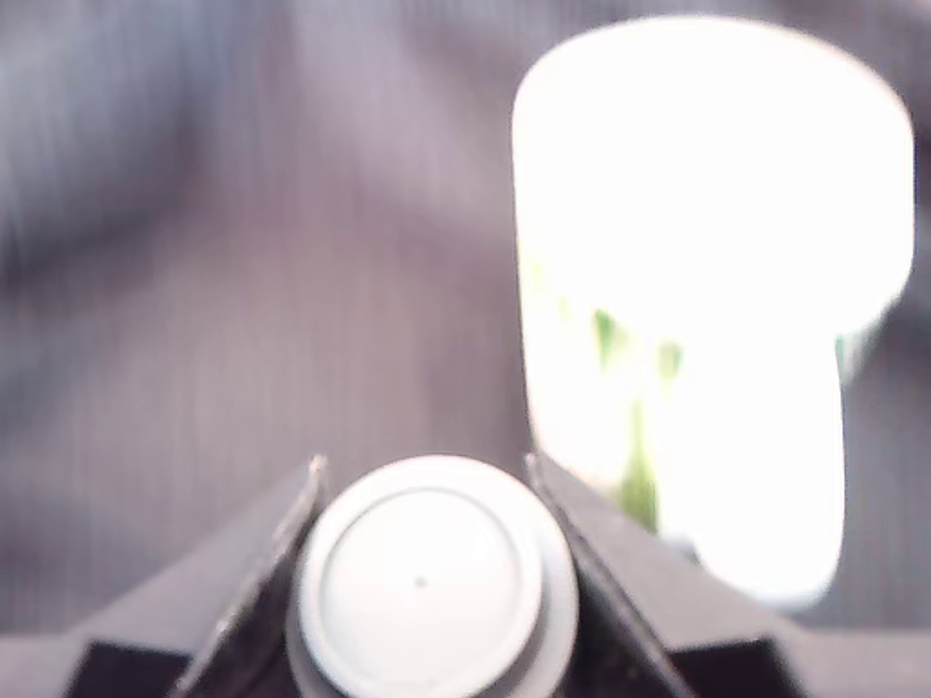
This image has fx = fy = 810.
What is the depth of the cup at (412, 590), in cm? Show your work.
Real size ≈ 3.2 cm
Edges: (294, 590), (576, 590)
Size in pixels = 576 - 294 = 282 px
Distance = focal length * real size / size in pixels = 810 * 3.2 / 282 = 9.2 cm
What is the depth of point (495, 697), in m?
0.087
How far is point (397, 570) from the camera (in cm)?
9.5
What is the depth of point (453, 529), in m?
0.098
